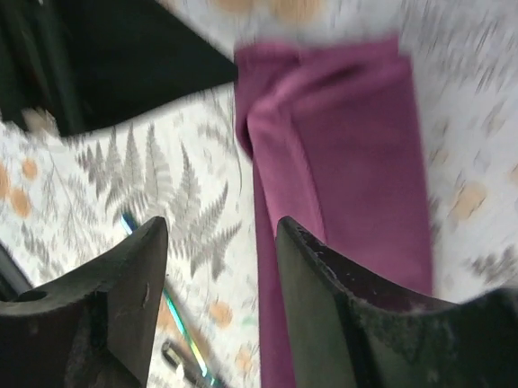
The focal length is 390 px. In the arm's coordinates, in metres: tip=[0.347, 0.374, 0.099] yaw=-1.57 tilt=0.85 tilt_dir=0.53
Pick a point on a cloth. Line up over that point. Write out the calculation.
Cloth: at (326, 125)
Where the gripper would land: (293, 187)
Offset right in the image ≈ 0.016 m
Offset up in the image ≈ 0.035 m
Image right, in the arm's axes = (cos(yaw), sin(yaw)) = (cos(-1.57), sin(-1.57)) = (0.001, -1.000)
Image up, in the arm's axes = (-sin(yaw), cos(yaw)) = (1.000, 0.001)
Move = offset right × image right + offset up × image up = 0.016 × (0.001, -1.000) + 0.035 × (1.000, 0.001) = (0.035, -0.016) m
Goal = tip + move = (0.347, 0.374) + (0.035, -0.016) = (0.382, 0.358) m
Length of the move = √(0.035² + (-0.016)²) = 0.038 m
Lined up to begin with (within 0.02 m)? 0.038 ≥ 0.02, so no
